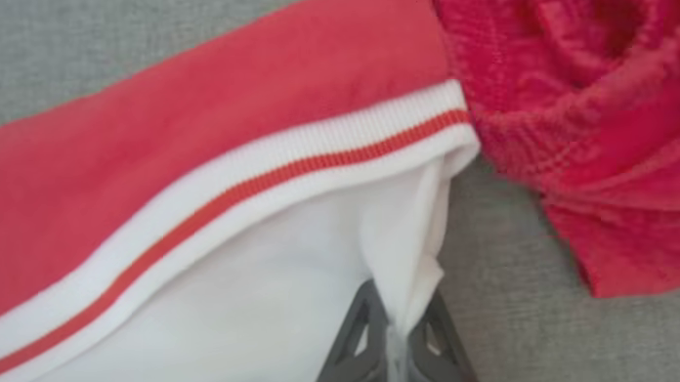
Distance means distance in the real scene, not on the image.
From the point at (616,38) to the point at (20,12) it is 16.5 centimeters.
From the point at (507,245) to the point at (567,103) it is 5.1 centimeters.
From the point at (519,279) to the point at (456,205) it is 2.5 centimeters.
The camera sees the point at (567,103) at a depth of 7.6 centimeters.
The camera sees the point at (57,73) at a depth of 15.1 centimeters.
From the camera's viewpoint, the closer of the point at (616,38) and the point at (20,12) is the point at (616,38).
The depth of the point at (456,205) is 12.1 centimeters.
